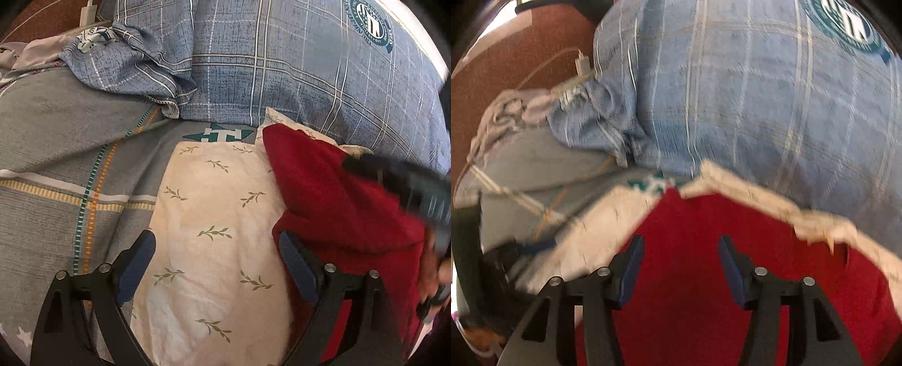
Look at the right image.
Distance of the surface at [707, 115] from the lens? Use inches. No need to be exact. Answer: Roughly 8 in.
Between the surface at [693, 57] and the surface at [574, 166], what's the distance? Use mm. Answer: Roughly 255 mm.
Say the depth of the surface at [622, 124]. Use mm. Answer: Roughly 258 mm.
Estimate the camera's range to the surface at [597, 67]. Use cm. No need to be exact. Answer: Roughly 26 cm.
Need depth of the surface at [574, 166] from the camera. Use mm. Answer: Roughly 254 mm.
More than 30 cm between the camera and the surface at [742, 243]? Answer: No.
